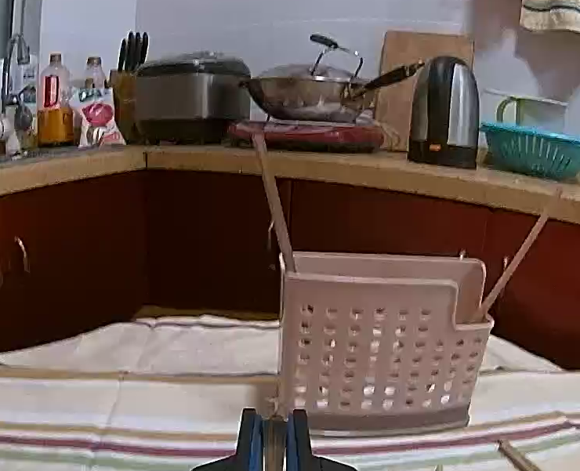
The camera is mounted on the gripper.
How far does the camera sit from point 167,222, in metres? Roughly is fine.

1.05

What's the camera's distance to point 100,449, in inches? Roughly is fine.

14

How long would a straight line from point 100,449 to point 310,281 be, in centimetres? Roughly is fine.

22

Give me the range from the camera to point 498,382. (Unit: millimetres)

479

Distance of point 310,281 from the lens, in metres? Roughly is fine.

0.35

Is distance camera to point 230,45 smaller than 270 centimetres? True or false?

True.

